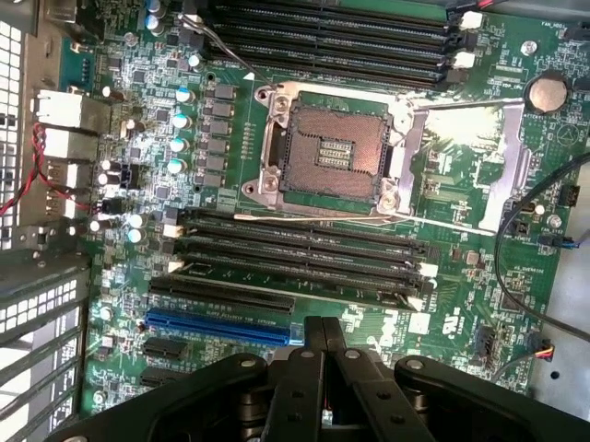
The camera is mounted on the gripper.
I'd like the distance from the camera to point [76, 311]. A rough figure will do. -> ~23 centimeters
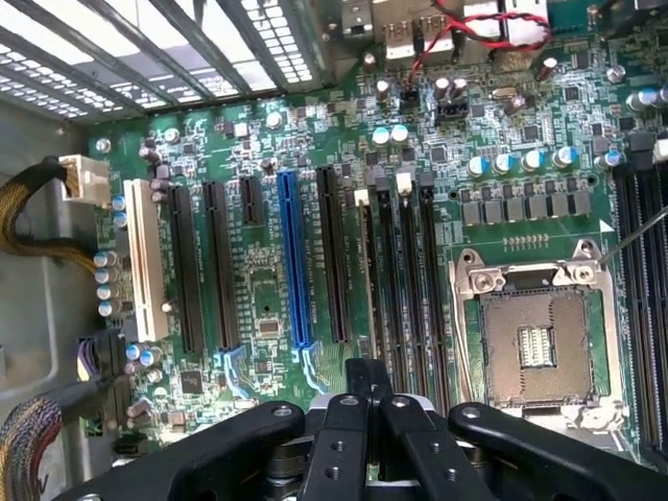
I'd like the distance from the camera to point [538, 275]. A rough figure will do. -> ~20 centimeters
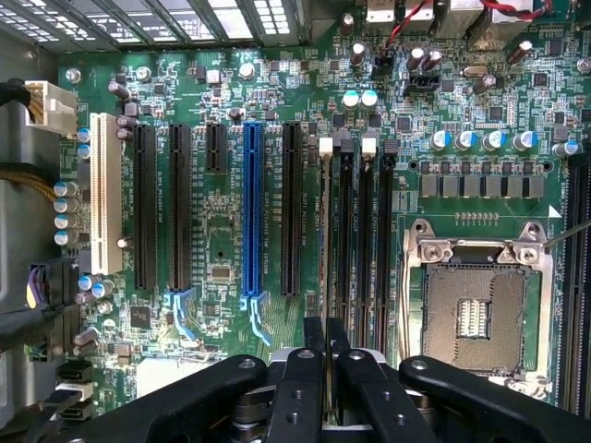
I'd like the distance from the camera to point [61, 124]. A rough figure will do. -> ~19 centimeters
